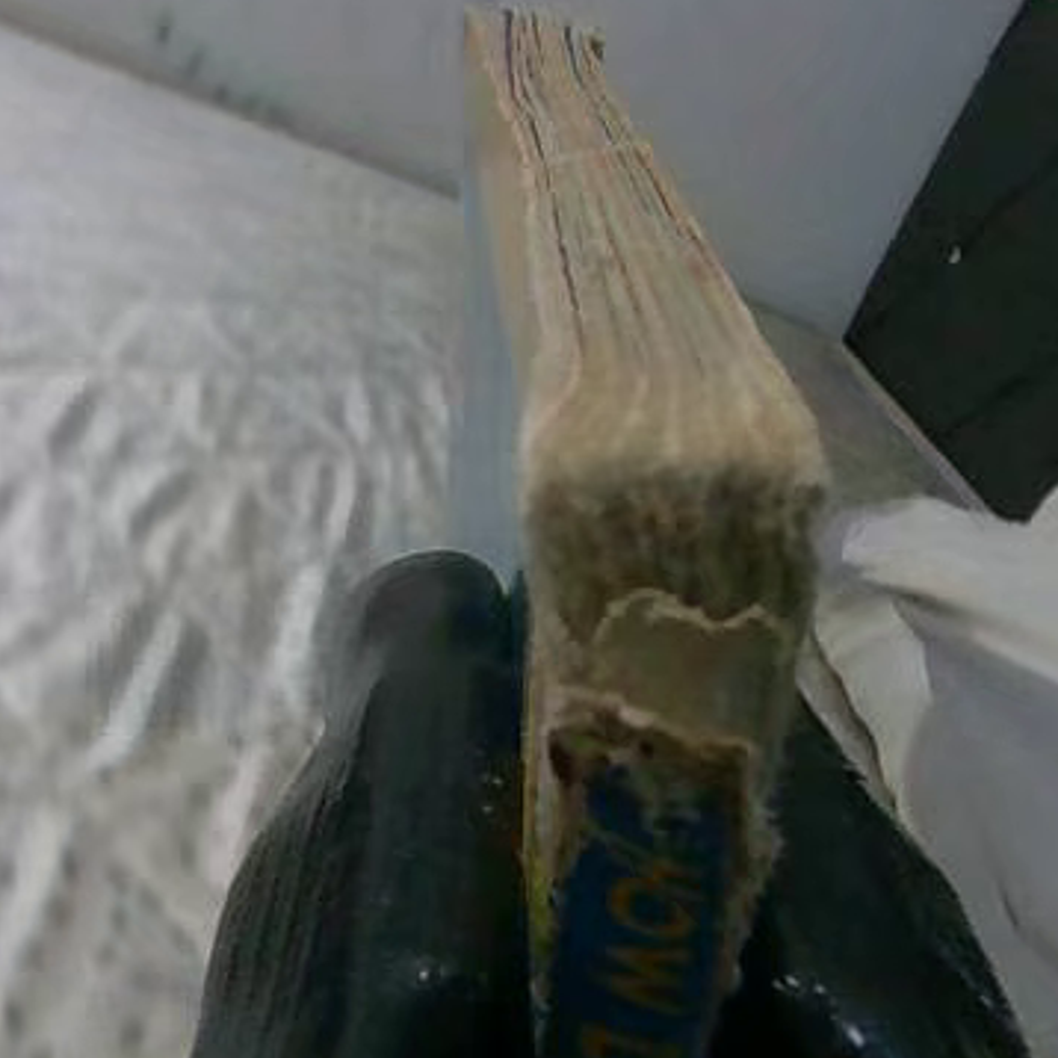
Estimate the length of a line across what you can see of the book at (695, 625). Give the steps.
Real size ~ 1.4 cm
Edge pixels: (530, 634), (807, 619)
Size in pixels = sqrt((807 - 530)**2 + (634 - 619)**2) = 277 px
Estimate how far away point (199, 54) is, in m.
1.296
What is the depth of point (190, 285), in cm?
82.4
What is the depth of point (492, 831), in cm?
6.5
